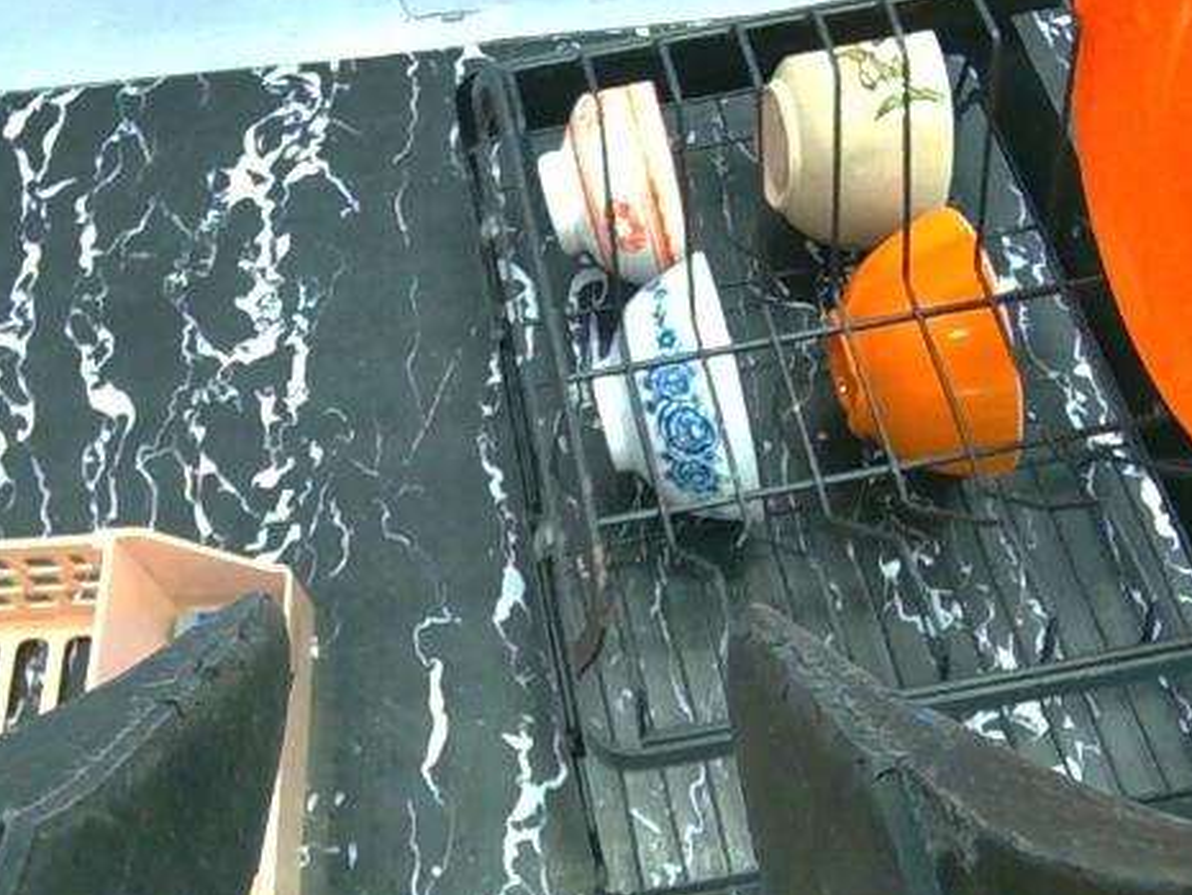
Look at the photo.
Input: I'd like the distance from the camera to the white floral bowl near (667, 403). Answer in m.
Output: 0.432
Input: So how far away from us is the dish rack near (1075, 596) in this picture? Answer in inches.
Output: 19.4
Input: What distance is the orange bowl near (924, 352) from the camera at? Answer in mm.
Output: 439
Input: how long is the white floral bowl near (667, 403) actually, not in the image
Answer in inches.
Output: 3.7
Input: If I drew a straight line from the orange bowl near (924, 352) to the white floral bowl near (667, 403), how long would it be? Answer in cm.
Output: 10.5
